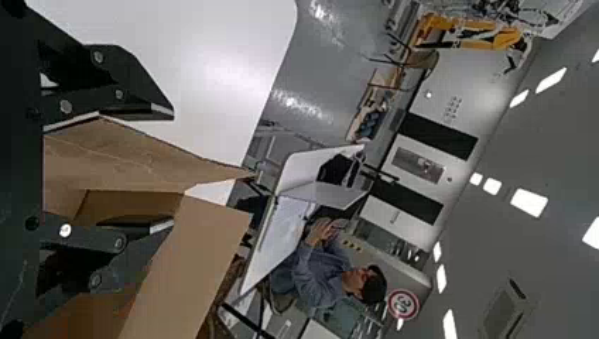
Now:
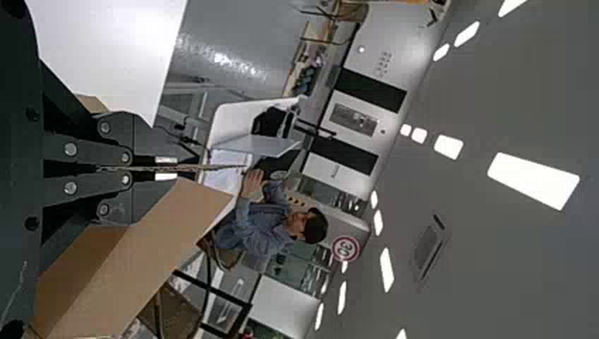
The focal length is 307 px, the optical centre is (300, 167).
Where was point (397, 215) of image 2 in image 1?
[465, 274]
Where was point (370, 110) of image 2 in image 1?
[436, 156]
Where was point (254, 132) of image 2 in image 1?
[320, 178]
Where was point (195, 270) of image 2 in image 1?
[246, 307]
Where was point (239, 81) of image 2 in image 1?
[306, 124]
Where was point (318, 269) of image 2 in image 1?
[370, 321]
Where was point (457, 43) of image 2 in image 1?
[538, 89]
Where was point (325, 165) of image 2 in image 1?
[385, 210]
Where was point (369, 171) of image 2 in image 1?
[432, 220]
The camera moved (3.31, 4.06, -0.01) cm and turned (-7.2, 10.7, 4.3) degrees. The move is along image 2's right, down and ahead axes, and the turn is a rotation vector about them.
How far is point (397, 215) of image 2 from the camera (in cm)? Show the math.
Same point in image 1: (465, 274)
Lens distortion: small
With the camera's turn undone = (465, 274) rotated by (7.2, -10.7, -4.3) degrees = (399, 217)
Shift in x = 399 - 397 = 2 px, too small to triangulate
Depth: about 610.4 cm
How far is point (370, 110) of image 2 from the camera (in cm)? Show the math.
Same point in image 1: (436, 156)
Lens distortion: small
With the camera's turn undone = (436, 156) rotated by (7.2, -10.7, -4.3) degrees = (371, 111)
Shift in x = 371 - 370 = 1 px, too small to triangulate
Depth: about 986.4 cm
